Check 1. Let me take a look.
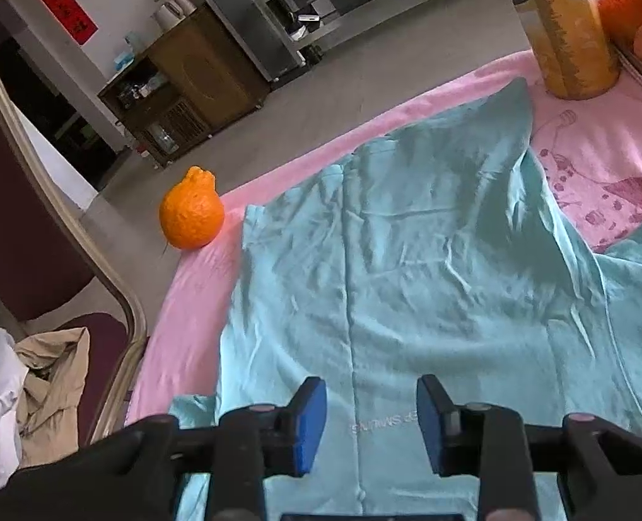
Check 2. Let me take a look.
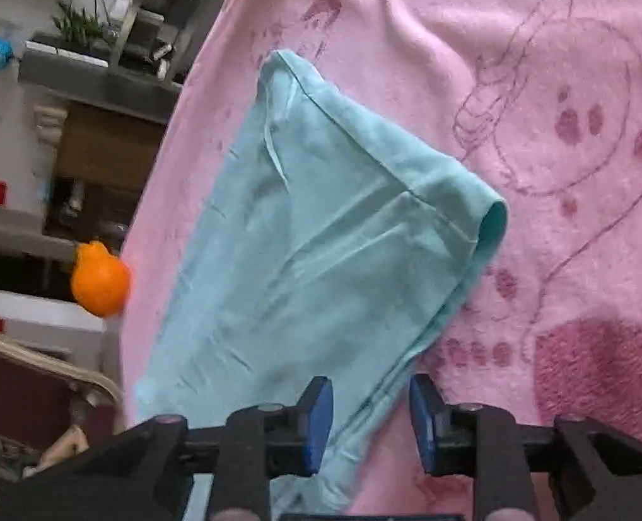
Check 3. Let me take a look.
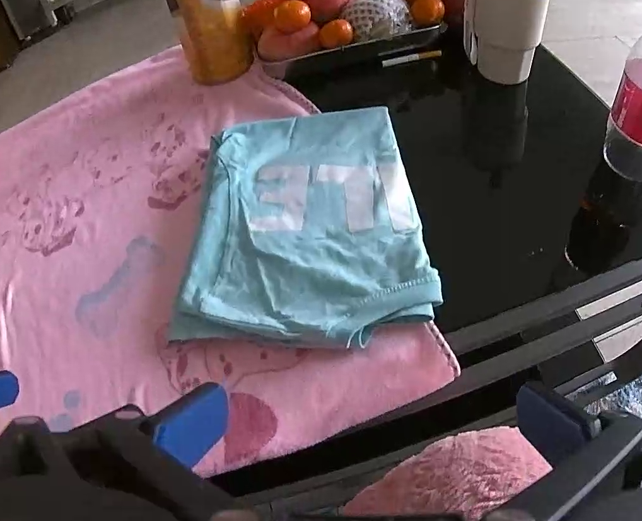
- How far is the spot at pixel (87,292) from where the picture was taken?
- 42.8 cm
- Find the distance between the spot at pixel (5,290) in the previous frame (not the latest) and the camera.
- 343.3 cm
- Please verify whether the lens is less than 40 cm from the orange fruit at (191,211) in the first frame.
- no
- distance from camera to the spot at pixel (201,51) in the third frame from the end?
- 213.3 cm
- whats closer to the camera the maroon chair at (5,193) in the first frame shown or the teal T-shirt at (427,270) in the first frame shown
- the teal T-shirt
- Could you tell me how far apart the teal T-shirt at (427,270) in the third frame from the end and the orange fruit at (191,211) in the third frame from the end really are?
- 37.3 cm
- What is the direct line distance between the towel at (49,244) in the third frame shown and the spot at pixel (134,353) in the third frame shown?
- 20.9 cm
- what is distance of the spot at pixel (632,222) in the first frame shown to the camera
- 29.5 cm
